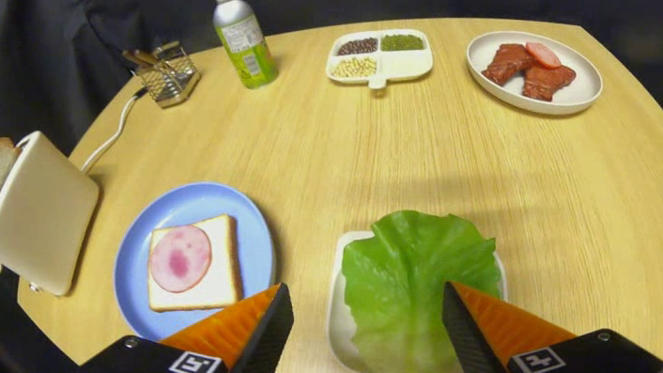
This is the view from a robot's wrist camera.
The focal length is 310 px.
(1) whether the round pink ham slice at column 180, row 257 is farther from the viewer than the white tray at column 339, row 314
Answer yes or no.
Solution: yes
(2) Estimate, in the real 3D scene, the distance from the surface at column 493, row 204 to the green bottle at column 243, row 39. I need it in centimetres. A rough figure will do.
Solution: 41 centimetres
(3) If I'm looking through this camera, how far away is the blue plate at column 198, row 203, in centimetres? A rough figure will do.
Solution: 33 centimetres
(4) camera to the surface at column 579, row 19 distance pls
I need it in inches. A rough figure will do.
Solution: 17 inches
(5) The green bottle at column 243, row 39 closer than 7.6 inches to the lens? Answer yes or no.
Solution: no
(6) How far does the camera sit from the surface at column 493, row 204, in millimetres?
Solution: 258 millimetres
